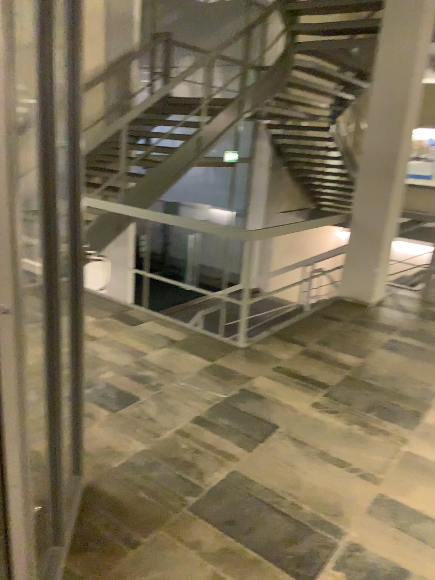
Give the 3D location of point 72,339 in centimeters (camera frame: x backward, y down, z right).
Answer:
(-159, 19, -48)

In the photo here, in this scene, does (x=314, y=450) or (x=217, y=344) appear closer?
(x=314, y=450)

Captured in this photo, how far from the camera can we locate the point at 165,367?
3266 mm

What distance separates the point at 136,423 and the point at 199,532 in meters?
0.82

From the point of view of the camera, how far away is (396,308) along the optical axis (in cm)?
491

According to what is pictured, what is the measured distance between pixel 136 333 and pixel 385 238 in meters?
2.75

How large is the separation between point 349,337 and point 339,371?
0.72 meters

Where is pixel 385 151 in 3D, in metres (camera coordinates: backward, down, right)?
(-4.63, -1.27, 1.62)

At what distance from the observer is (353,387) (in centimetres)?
319

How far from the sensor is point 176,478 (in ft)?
7.19

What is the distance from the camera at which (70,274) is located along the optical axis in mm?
1481

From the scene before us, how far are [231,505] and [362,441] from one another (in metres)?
0.91

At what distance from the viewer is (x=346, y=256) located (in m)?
4.89

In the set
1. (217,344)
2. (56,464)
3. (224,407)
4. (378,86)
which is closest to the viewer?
(56,464)

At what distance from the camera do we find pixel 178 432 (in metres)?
2.55

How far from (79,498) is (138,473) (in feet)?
1.01

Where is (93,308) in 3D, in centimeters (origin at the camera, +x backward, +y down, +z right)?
(-414, 21, -106)

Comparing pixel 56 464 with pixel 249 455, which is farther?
pixel 249 455

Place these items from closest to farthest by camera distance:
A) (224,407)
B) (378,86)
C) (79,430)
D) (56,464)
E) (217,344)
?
(56,464), (79,430), (224,407), (217,344), (378,86)

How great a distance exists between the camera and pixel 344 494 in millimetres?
2176

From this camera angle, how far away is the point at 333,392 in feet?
10.2

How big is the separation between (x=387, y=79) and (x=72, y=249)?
13.2 ft
